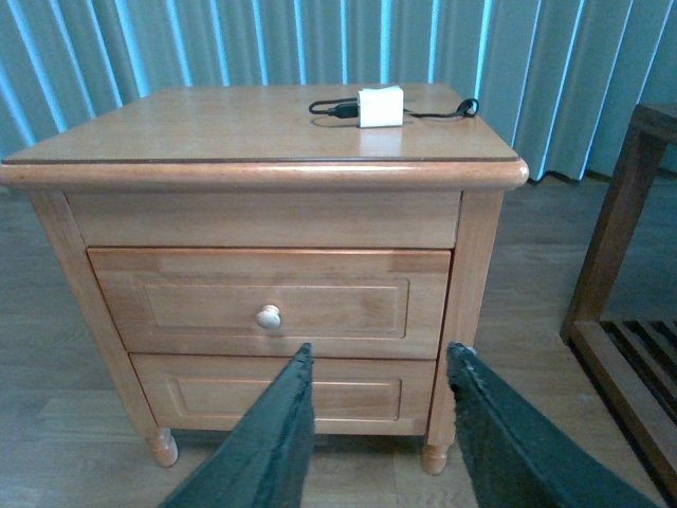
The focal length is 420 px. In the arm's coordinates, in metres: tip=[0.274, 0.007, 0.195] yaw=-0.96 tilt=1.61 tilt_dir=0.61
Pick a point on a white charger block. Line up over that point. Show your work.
White charger block: pixel (380, 106)
Where the gripper would land: below the image
Offset right in the image ≈ 0.032 m
Offset up in the image ≈ 0.386 m
Image right, in the arm's axes = (cos(yaw), sin(yaw)) = (cos(-0.96), sin(-0.96)) = (0.574, -0.819)
Image up, in the arm's axes = (-sin(yaw), cos(yaw)) = (0.819, 0.574)
Move = offset right × image right + offset up × image up = 0.032 × (0.574, -0.819) + 0.386 × (0.819, 0.574) = (0.335, 0.195) m
Target = tip + move = (0.274, 0.007) + (0.335, 0.195) = (0.609, 0.202) m
Length of the move = √(0.335² + 0.195²) = 0.388 m
Lined up before the move (within 0.02 m)? 0.388 ≥ 0.02, so no
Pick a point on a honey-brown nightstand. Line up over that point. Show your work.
Honey-brown nightstand: pixel (266, 175)
Where the gripper would land: below the image
Offset right in the image ≈ -0.075 m
Offset up in the image ≈ 0.276 m
Image right, in the arm's axes = (cos(yaw), sin(yaw)) = (cos(-0.96), sin(-0.96)) = (0.574, -0.819)
Image up, in the arm's axes = (-sin(yaw), cos(yaw)) = (0.819, 0.574)
Move = offset right × image right + offset up × image up = -0.075 × (0.574, -0.819) + 0.276 × (0.819, 0.574) = (0.183, 0.220) m
Target = tip + move = (0.274, 0.007) + (0.183, 0.220) = (0.457, 0.227) m
Length of the move = √(0.183² + 0.220²) = 0.286 m
Lined up before the move (within 0.02 m)? 0.286 ≥ 0.02, so no
